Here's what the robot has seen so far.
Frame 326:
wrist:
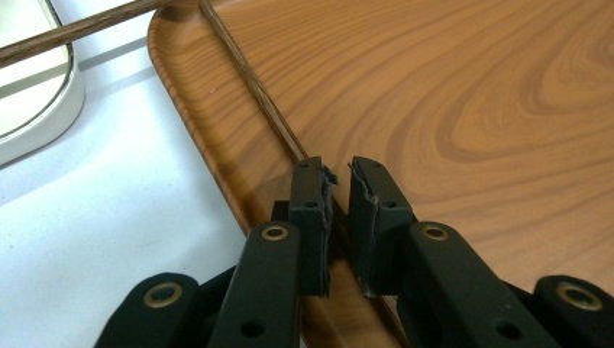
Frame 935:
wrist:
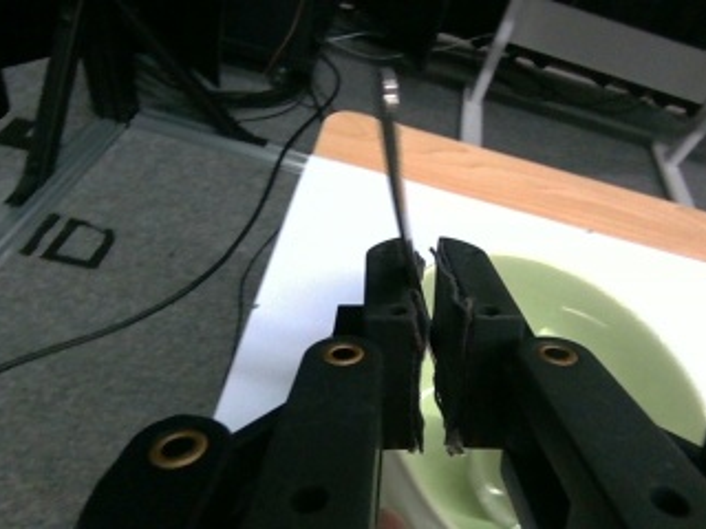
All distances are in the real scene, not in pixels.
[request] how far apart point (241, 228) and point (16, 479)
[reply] 573 millimetres
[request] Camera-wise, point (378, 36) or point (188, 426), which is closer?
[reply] Point (188, 426)
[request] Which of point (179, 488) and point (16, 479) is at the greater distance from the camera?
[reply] Point (16, 479)
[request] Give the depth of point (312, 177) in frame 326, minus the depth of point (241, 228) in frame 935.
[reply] -964 millimetres
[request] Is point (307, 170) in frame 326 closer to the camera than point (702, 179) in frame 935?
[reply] Yes
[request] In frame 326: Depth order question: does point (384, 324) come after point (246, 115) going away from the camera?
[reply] No
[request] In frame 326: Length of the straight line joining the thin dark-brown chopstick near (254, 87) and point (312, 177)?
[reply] 60 millimetres
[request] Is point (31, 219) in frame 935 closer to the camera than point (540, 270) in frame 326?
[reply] No
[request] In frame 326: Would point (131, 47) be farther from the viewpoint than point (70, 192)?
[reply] Yes
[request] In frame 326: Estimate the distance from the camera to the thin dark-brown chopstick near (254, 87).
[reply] 126 millimetres
